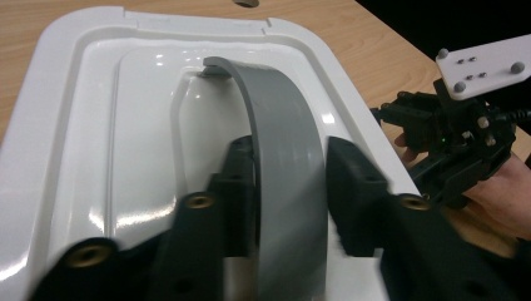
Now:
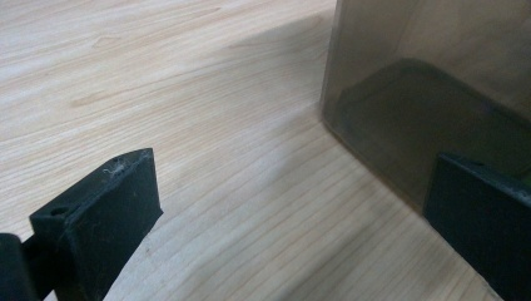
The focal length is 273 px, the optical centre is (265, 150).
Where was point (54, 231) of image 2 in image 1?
on the gripper
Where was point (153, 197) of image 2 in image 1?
on the gripper
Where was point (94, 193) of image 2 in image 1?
on the gripper
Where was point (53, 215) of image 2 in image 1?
on the gripper
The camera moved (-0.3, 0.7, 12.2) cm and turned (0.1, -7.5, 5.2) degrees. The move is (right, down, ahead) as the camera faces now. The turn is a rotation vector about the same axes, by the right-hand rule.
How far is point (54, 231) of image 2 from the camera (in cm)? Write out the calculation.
Match in image 1: it moves with the camera, so can't triangulate
Estimated depth ≈ 5.4 cm
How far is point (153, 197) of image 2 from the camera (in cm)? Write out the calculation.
Match in image 1: it moves with the camera, so can't triangulate
Estimated depth ≈ 8.5 cm
